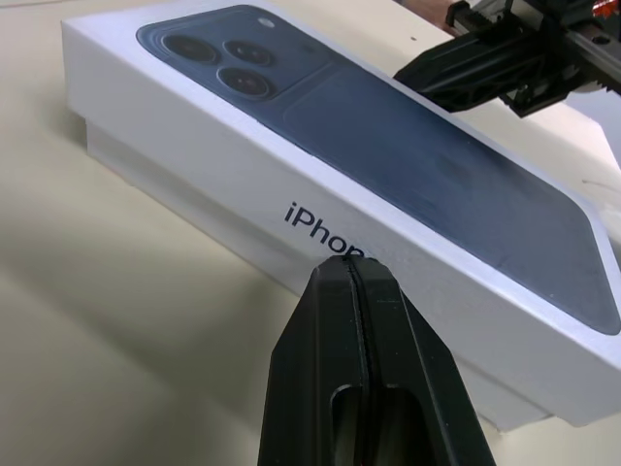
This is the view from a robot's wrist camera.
farther target (the white box near column 131, row 154, point column 506, row 15)	Point column 506, row 15
closer: point column 84, row 304 or point column 509, row 432	Point column 84, row 304
estimated depth of point column 240, row 200	10.9 centimetres
point column 326, row 251 z-depth	10.5 centimetres
viewer distance to point column 109, row 254	11.7 centimetres
